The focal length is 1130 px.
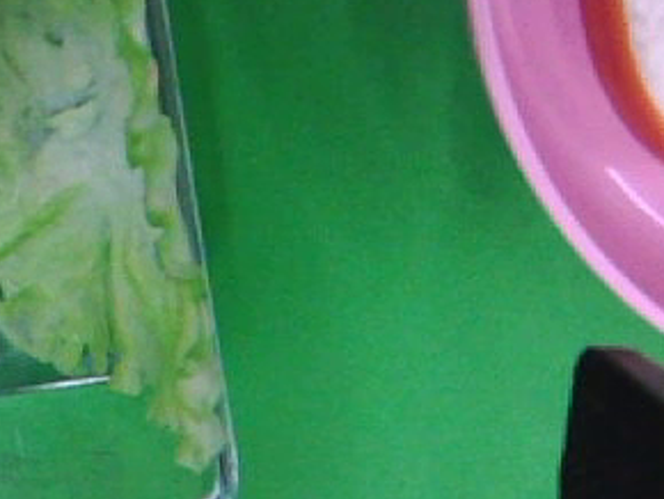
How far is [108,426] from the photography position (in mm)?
258

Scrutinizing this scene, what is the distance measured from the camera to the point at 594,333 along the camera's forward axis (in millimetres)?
267

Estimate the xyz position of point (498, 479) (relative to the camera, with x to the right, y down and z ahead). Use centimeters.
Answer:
(3.8, 5.3, 27.8)

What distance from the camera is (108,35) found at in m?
0.220

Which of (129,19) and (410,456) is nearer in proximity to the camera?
(129,19)

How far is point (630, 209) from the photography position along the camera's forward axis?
0.236 metres

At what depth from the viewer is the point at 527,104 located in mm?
213

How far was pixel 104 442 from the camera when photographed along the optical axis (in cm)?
23.1

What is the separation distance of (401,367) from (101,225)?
0.076m

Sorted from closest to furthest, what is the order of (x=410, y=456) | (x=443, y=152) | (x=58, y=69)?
(x=58, y=69) < (x=443, y=152) < (x=410, y=456)

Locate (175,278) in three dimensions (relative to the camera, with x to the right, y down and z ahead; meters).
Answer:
(-0.024, 0.005, 0.176)

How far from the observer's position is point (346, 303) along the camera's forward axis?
256mm

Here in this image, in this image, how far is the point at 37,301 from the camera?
0.240 metres

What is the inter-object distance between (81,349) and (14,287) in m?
0.020

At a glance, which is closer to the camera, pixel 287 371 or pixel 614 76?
pixel 614 76

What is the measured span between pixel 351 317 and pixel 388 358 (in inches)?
0.53

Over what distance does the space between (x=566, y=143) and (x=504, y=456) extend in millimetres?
84

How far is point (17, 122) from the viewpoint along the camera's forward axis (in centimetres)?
22.6

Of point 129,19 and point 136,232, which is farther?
point 136,232

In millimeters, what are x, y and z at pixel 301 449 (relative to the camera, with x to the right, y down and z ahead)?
(-8, 46, 268)

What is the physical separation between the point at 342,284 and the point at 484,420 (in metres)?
0.048

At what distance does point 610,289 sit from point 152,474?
0.110 m

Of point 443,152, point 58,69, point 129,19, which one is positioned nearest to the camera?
point 129,19
